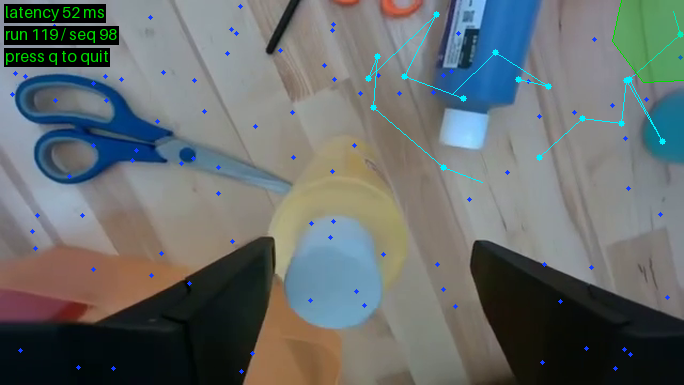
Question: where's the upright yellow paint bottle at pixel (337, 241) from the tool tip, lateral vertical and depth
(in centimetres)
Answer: Left by 1.2 centimeters, up by 0.9 centimeters and back by 0.9 centimeters.

